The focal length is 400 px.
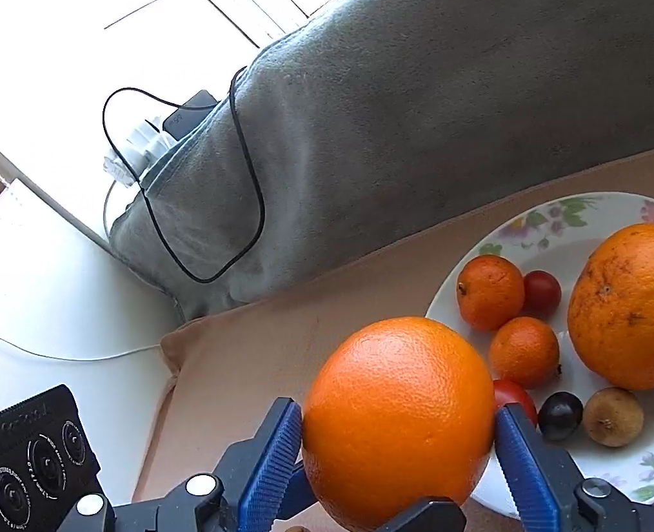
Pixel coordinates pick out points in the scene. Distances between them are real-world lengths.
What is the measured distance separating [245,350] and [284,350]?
0.079 metres

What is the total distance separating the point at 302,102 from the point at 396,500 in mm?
229

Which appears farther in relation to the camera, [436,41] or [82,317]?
[82,317]

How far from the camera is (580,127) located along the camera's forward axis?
20.0cm

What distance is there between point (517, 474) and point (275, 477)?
2.43 inches

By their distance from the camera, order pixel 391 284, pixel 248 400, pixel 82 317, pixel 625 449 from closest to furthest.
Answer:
pixel 625 449 < pixel 391 284 < pixel 248 400 < pixel 82 317

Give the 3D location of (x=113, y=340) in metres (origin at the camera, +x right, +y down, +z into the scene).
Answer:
(-0.307, 0.095, 0.500)

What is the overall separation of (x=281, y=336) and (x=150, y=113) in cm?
30.3

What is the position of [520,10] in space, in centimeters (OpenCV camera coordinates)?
(9.3, -13.9, 15.9)

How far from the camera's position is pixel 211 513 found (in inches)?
2.71

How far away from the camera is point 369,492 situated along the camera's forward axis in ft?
0.311

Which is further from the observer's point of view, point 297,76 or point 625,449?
point 297,76

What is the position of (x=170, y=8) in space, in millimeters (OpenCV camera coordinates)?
(-408, -630, 769)

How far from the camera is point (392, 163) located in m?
0.255

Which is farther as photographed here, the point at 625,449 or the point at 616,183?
the point at 616,183

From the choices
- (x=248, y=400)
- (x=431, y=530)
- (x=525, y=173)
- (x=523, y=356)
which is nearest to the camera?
(x=431, y=530)

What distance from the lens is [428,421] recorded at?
95 mm

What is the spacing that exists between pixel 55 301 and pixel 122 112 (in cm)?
26.2

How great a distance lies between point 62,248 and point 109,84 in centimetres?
29.4

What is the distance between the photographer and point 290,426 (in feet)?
0.350

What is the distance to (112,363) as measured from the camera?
1.604 ft

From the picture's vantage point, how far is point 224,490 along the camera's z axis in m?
0.075

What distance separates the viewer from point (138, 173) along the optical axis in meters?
0.372
